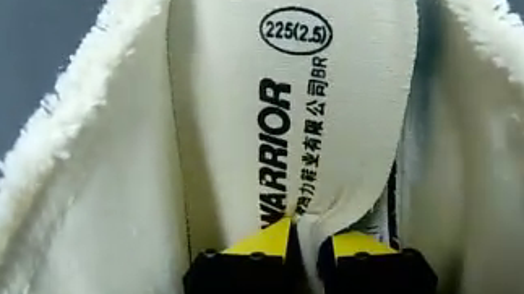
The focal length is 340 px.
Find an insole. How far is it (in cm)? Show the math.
Position in the image: (292, 23)
Endpoints: (173, 79), (413, 64)
Size in the image = √((413 − 173)² + (79 − 64)²) = 240 px
Real size ≈ 6.1 cm
Distance = focal length × real size ÷ size in the image = 340 × 6.1 ÷ 240 = 8.6 cm
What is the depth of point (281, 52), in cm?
8.2
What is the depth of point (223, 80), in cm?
8.5
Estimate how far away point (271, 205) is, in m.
0.094
